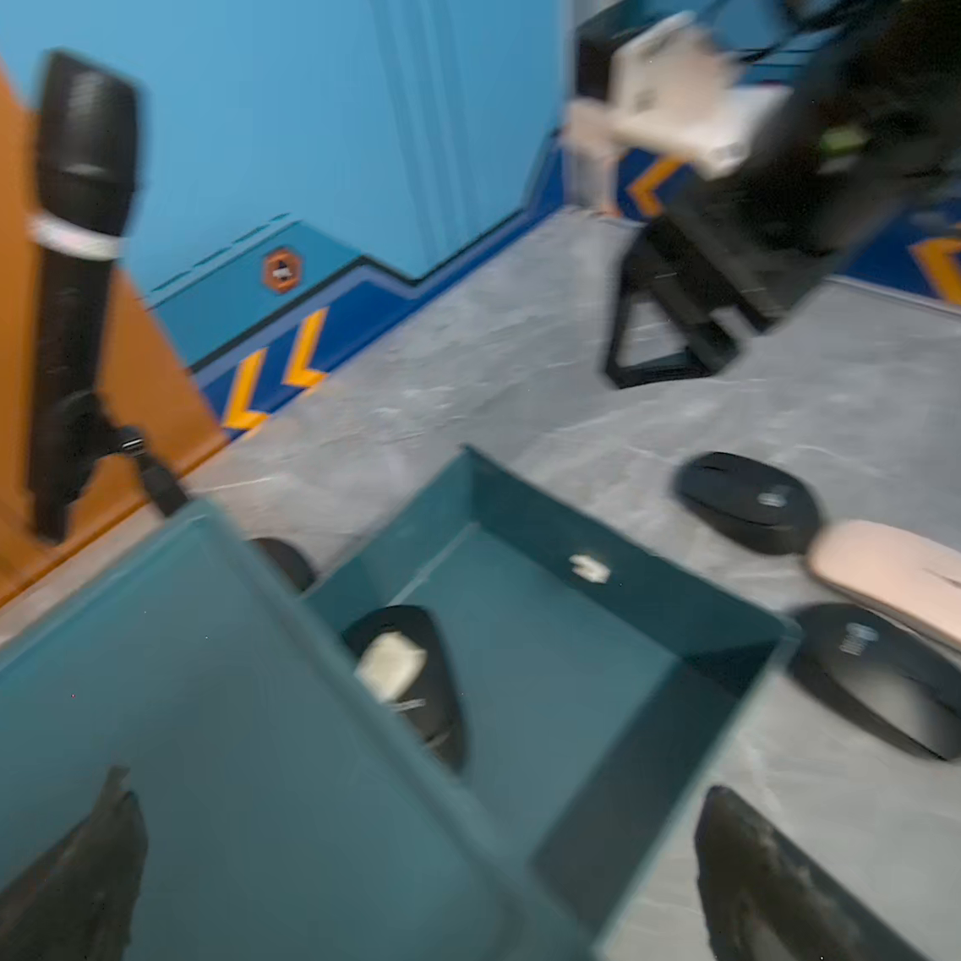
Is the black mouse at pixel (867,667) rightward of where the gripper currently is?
Yes

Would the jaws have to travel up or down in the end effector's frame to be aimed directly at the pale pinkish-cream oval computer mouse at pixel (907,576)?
Go down.

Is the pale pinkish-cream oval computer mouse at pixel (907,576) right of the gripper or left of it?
Right.

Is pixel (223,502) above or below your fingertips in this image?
Pixel (223,502) appears above the fingertips in the image.

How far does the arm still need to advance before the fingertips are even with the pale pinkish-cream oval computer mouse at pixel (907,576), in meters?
About 0.224 m, forward only.

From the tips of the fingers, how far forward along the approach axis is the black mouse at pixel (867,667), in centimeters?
Estimated 17.8 cm.

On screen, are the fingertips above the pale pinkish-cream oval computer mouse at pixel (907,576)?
No.

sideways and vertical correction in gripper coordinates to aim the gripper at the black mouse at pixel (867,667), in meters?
The gripper should go 0.245 m to the right and 0.132 m down.

